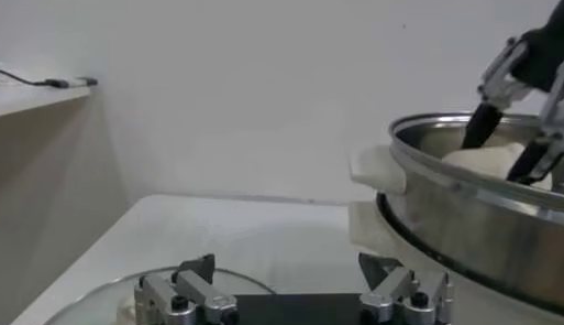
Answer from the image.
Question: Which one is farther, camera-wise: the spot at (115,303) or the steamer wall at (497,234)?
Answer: It would be the spot at (115,303).

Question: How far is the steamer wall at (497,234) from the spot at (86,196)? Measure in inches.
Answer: approx 29.2 in

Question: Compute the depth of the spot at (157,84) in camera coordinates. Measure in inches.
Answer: The depth is 25.8 in.

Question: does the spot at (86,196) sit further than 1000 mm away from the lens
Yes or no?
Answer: No

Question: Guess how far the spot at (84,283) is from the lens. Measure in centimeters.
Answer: About 44.6 cm.

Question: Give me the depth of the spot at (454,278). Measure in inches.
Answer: 10.0 in, roughly.

